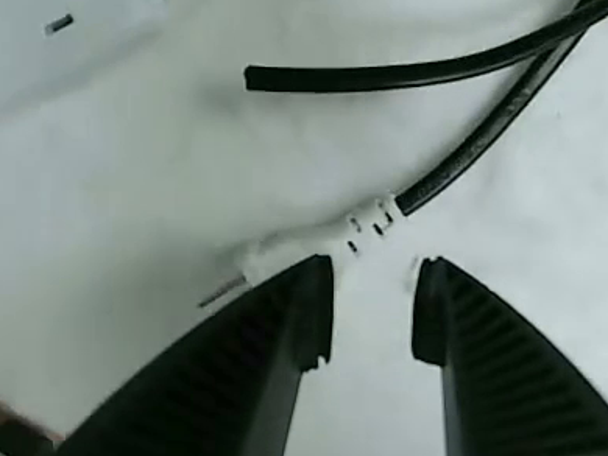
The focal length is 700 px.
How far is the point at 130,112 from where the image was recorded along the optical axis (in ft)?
0.57

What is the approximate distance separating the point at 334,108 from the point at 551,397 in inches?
3.49

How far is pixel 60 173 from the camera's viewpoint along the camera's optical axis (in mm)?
182

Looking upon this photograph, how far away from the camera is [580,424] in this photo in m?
0.09

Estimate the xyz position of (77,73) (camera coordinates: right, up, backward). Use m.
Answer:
(-0.053, 0.037, -0.171)

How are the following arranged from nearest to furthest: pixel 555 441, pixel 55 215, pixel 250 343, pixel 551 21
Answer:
pixel 555 441 → pixel 250 343 → pixel 551 21 → pixel 55 215

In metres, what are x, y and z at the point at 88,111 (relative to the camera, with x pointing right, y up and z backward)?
(-0.052, 0.029, -0.178)

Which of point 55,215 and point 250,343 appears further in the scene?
point 55,215

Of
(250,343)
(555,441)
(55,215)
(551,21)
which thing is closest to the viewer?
(555,441)

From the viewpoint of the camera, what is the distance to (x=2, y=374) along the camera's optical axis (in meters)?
0.20

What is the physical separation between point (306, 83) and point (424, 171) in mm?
34

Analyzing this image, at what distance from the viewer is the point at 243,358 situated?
0.11 metres

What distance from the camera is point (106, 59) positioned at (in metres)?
0.17

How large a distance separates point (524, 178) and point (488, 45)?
3.1cm

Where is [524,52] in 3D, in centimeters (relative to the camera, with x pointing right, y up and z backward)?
(4.8, 3.8, -14.7)

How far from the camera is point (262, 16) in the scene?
0.16 meters

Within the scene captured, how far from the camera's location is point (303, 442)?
0.18m

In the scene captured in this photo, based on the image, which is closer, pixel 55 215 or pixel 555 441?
pixel 555 441

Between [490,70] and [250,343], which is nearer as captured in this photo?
[250,343]

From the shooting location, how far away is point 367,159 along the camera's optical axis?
0.538ft

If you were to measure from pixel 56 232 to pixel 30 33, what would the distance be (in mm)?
50

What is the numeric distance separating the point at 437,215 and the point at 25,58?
9.9cm

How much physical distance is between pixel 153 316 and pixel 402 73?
0.09m
